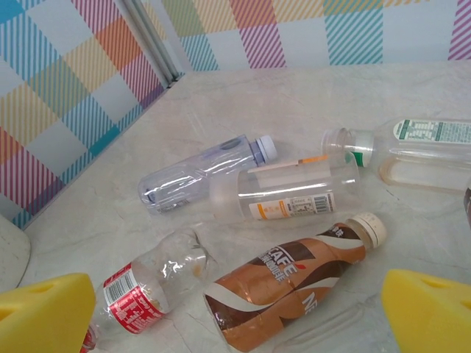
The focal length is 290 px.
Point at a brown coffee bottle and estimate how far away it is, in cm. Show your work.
Pixel: (294, 283)
Opposite edges: (281, 244), (316, 304)
Apparent span = √((316 - 281)² + (304 - 244)²) = 69 px
Actual span ≈ 5.3 cm
Distance from the camera = focal length · actual span / apparent span = 290 · 5.3 / 69 = 22.3 cm
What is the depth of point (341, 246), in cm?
24.0
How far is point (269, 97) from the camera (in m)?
0.504
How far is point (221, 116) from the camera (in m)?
0.515
